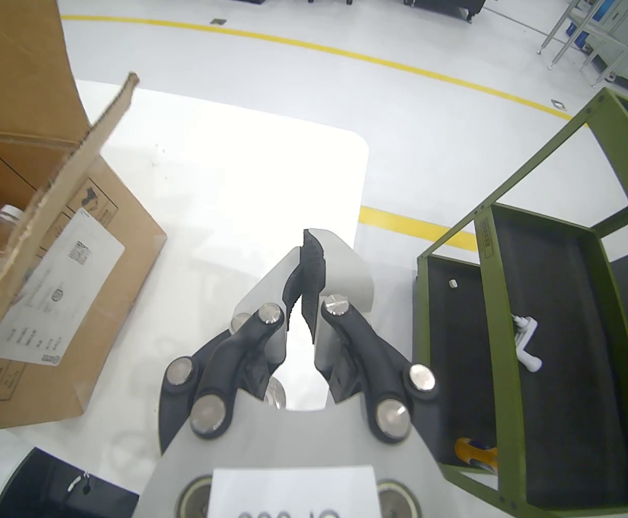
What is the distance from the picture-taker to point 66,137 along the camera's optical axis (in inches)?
7.73

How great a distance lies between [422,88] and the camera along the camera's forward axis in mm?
1699

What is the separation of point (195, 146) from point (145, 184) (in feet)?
0.36

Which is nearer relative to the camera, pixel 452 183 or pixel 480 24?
pixel 452 183

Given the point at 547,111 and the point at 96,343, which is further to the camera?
the point at 547,111

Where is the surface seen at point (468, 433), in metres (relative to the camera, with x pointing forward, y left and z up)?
(0.727, -0.463, -0.525)

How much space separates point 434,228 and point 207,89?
5.092 feet

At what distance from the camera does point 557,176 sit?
1490mm

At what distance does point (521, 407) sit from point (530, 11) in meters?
5.26

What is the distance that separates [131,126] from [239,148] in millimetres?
214

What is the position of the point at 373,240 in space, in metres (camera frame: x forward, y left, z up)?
(1.107, -0.255, 0.079)

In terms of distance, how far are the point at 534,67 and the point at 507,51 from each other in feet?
1.02

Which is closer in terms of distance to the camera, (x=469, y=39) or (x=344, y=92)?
(x=344, y=92)

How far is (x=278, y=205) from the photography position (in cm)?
39.0

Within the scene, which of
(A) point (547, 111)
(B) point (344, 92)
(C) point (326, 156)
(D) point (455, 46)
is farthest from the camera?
(D) point (455, 46)

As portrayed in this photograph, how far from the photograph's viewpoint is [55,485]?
44.1 centimetres

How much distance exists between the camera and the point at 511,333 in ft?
1.64

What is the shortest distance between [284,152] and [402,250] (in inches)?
32.10

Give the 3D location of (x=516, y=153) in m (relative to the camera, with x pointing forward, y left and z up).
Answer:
(1.528, -1.309, 0.682)

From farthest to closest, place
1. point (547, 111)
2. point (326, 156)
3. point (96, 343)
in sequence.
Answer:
1. point (547, 111)
2. point (326, 156)
3. point (96, 343)

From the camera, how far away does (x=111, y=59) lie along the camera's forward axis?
57.90 inches

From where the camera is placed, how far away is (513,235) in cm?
65.5

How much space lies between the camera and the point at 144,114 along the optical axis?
0.45 metres
